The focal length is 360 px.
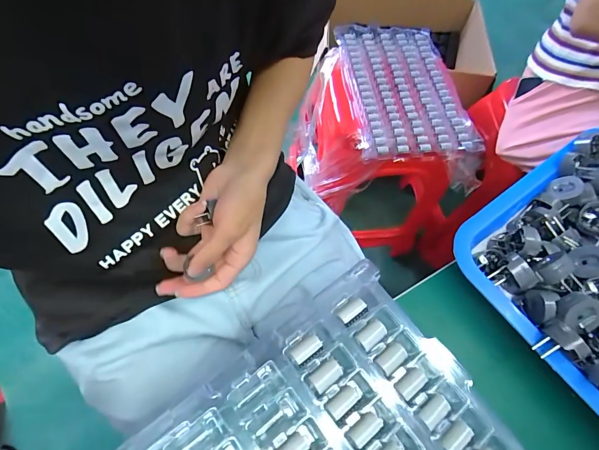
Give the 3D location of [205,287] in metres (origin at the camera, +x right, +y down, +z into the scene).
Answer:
(-0.093, 0.062, 0.352)

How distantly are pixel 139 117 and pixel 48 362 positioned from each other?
990mm

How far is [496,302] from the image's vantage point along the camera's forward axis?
0.272 meters

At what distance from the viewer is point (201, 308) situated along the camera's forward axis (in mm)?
379

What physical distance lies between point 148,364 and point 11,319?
0.852 meters

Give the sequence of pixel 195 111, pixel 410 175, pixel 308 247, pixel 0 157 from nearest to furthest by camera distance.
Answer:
pixel 0 157
pixel 195 111
pixel 308 247
pixel 410 175

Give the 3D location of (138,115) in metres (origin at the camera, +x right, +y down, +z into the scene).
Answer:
(-0.116, -0.078, 0.256)

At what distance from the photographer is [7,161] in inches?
9.32

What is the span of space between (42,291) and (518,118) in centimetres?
94.1

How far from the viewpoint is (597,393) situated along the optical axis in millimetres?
246

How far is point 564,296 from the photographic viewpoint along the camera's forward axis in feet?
0.877

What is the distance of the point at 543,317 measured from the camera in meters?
0.273

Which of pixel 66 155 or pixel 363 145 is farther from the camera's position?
pixel 363 145

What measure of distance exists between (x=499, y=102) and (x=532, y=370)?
78.9 cm

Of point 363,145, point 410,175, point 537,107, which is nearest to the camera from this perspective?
point 363,145

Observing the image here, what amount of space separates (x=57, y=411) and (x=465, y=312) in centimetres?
104.4

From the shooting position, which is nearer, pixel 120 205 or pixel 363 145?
pixel 120 205

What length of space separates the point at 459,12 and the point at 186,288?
1410mm

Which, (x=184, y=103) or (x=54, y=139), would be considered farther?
(x=184, y=103)

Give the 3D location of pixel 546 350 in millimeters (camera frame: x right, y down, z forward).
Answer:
(184, 93, 266)

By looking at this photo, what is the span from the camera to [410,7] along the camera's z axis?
1.379 m

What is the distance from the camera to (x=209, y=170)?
14.74 inches

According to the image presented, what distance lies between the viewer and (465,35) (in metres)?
1.235
